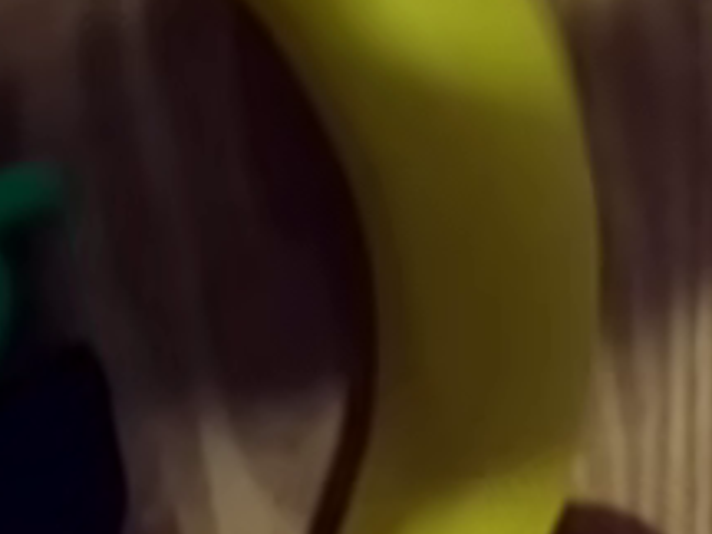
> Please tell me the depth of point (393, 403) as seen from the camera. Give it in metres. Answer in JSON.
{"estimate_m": 0.175}
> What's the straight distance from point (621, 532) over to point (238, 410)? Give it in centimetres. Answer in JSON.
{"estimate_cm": 6.8}
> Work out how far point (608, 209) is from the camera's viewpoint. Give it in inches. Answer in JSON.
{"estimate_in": 7.7}
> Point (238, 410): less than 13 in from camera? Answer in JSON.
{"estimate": true}
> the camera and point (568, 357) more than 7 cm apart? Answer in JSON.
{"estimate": true}
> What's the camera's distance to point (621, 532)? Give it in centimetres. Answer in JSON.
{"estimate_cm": 21.0}
